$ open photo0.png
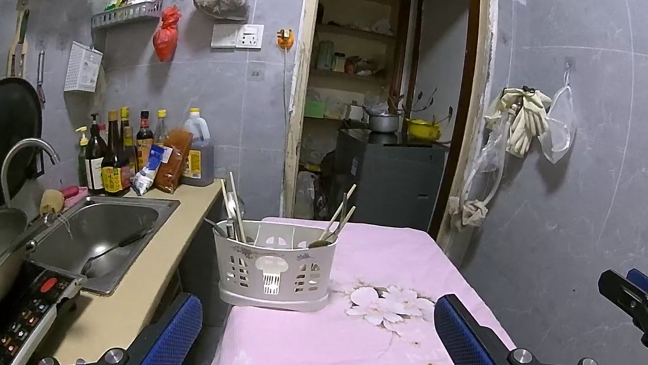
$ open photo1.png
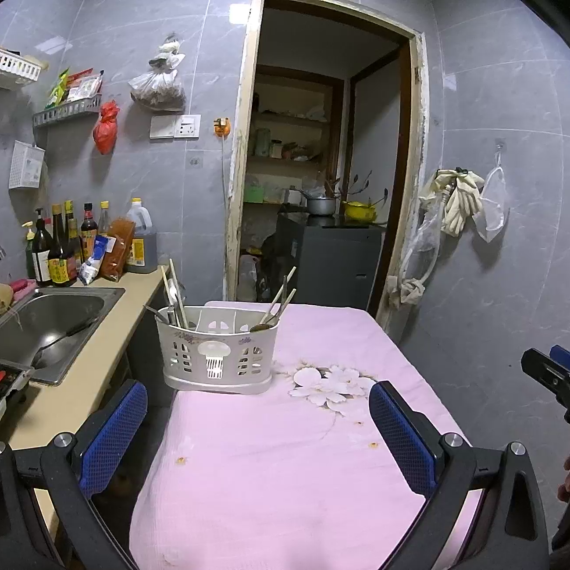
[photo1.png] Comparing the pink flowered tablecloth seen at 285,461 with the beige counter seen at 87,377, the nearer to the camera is the pink flowered tablecloth.
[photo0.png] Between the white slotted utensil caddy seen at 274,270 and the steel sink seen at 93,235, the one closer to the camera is the white slotted utensil caddy.
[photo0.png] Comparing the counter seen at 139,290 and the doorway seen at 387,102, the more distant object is the doorway.
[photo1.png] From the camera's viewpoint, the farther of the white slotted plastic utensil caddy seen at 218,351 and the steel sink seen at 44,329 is the steel sink.
